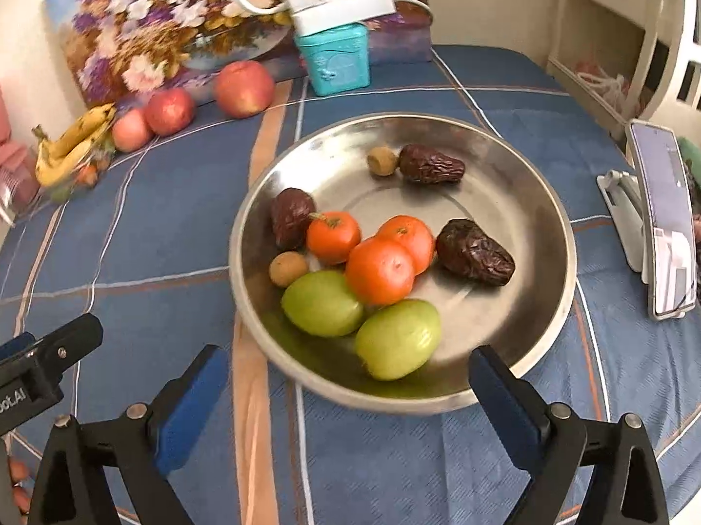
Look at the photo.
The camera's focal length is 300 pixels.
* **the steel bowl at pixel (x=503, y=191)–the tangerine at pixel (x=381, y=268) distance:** 138 mm.
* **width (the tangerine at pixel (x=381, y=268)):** 35 mm.
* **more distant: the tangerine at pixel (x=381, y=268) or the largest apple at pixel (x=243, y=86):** The largest apple.
